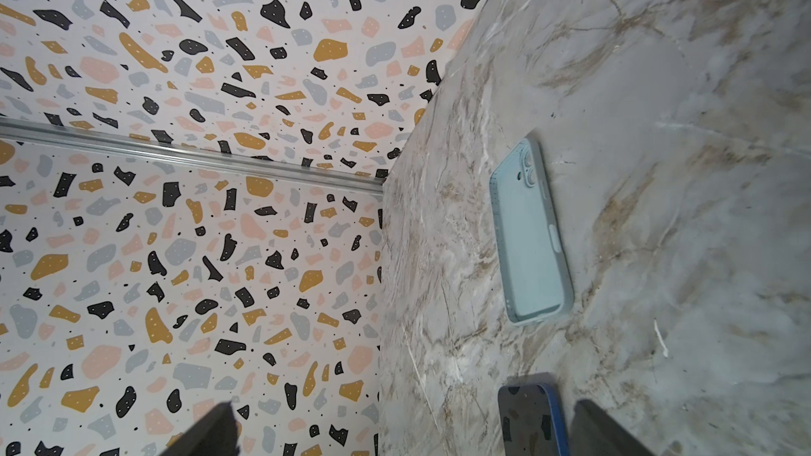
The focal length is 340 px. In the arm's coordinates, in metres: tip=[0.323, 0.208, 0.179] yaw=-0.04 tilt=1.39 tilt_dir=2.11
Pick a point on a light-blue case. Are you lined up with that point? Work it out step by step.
Light-blue case: pixel (537, 289)
Going straight down, the gripper lands at: (785, 426)
Gap right in the image ≈ -0.122 m
Gap up in the image ≈ 0.093 m
Image right, in the arm's axes = (cos(yaw), sin(yaw)) = (cos(-0.04), sin(-0.04)) = (0.999, -0.040)
Image up, in the arm's axes = (-sin(yaw), cos(yaw)) = (0.040, 0.999)
Move = gap right × image right + gap up × image up = -0.122 × (0.999, -0.040) + 0.093 × (0.040, 0.999) = (-0.118, 0.098) m
Goal = tip + move = (0.323, 0.208) + (-0.118, 0.098) = (0.205, 0.306) m
Length of the move = √((-0.118)² + 0.098²) = 0.153 m
Lined up (within 0.02 m)? 0.153 ≥ 0.02, so no
